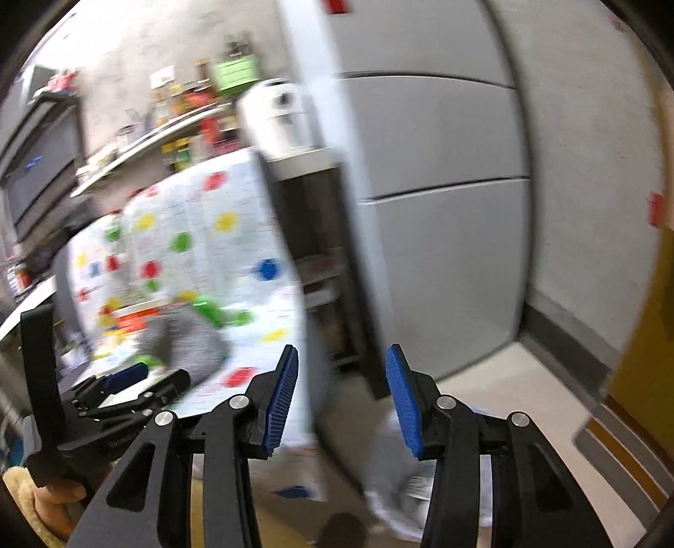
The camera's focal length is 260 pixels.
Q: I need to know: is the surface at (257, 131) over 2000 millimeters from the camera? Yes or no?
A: no
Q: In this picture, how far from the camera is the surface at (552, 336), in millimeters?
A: 683 millimeters
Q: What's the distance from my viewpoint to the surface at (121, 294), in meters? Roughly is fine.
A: 0.47 meters
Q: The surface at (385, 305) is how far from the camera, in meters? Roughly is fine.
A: 0.61 meters
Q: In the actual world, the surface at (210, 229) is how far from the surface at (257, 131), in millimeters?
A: 413 millimeters
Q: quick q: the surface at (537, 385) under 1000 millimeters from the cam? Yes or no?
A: yes
